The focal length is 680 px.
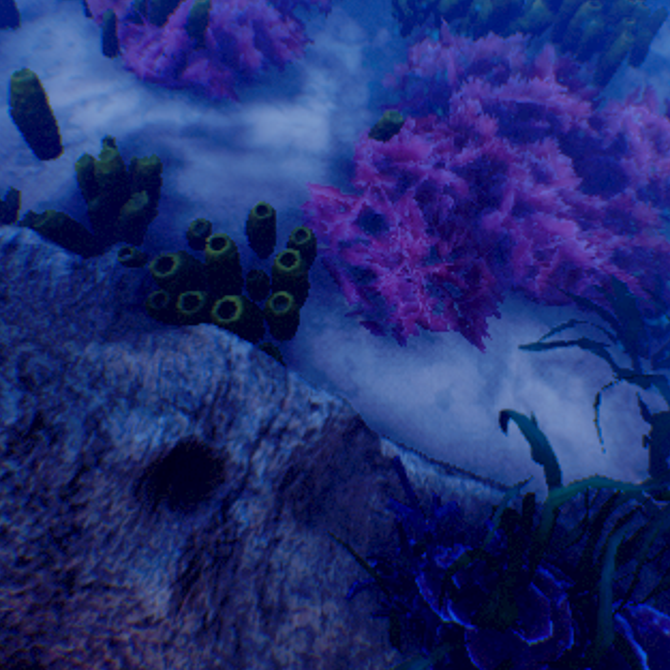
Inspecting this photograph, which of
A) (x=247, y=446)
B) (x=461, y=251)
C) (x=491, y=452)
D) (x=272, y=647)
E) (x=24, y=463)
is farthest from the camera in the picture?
(x=461, y=251)

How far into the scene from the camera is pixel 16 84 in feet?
13.4

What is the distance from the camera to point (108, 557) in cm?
287

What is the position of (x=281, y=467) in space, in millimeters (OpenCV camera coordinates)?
(-230, 616, 3428)

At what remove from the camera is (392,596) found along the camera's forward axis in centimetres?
319

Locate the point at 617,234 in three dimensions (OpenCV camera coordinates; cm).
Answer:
(228, -81, 519)

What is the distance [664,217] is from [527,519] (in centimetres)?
399

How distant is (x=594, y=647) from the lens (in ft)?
9.15

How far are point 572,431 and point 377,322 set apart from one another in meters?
1.51

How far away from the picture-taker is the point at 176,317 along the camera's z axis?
155 inches

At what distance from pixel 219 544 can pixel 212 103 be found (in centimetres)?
330

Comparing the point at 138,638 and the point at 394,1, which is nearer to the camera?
the point at 138,638

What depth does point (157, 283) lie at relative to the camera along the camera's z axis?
13.0 feet

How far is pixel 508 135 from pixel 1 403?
4.27m

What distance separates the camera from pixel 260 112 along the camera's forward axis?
522 cm

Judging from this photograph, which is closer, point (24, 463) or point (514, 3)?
point (24, 463)

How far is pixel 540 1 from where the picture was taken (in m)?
6.07

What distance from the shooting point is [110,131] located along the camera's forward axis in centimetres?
471

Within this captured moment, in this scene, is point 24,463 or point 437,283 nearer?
point 24,463

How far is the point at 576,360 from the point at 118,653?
3495 mm

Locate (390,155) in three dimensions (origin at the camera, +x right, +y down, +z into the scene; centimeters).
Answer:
(41, -130, 479)

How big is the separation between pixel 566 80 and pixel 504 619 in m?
4.68

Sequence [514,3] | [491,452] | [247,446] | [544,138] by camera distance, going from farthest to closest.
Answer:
[514,3] → [544,138] → [491,452] → [247,446]
